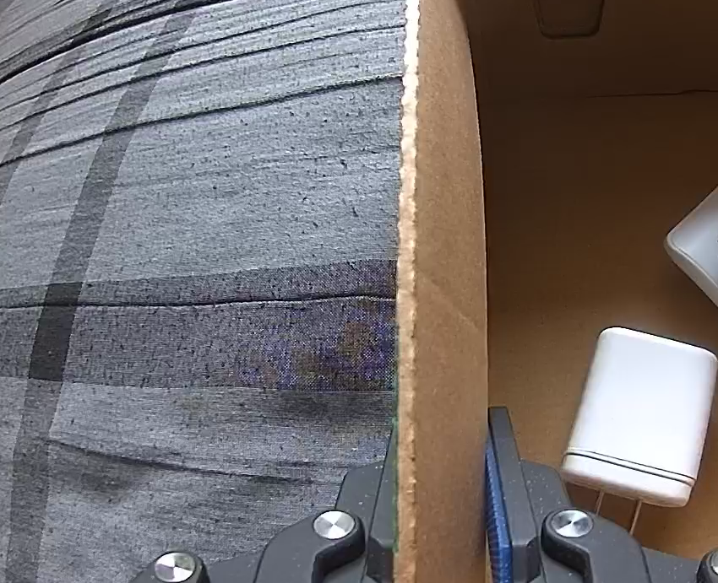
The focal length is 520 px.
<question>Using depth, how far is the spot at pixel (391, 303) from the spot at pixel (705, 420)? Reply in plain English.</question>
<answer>It comes to 12.3 cm.</answer>
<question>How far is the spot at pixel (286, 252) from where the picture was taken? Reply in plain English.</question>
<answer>I'd say 22.8 cm.</answer>
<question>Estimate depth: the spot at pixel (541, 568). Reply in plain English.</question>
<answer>That's 7.2 cm.</answer>
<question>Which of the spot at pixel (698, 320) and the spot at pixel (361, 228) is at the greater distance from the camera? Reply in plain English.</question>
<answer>I'd go with the spot at pixel (361, 228).</answer>
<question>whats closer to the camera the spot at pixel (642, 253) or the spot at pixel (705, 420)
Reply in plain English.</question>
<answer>Should be the spot at pixel (705, 420).</answer>
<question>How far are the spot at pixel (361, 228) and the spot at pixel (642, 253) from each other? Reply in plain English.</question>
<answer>11.7 cm or so.</answer>
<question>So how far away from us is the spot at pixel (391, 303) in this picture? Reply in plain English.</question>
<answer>The depth is 20.4 cm.</answer>
